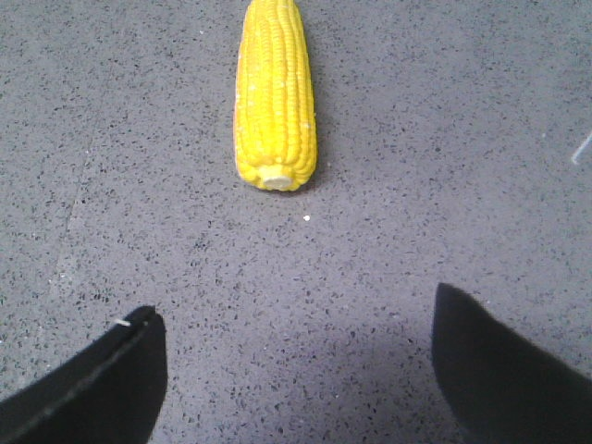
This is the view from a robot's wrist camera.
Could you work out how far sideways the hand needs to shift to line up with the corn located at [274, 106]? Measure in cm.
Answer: 1.6 centimetres to the left
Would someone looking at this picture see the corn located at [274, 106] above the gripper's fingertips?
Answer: yes
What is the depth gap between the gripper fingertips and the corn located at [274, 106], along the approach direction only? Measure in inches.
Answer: approximately 7.0 inches
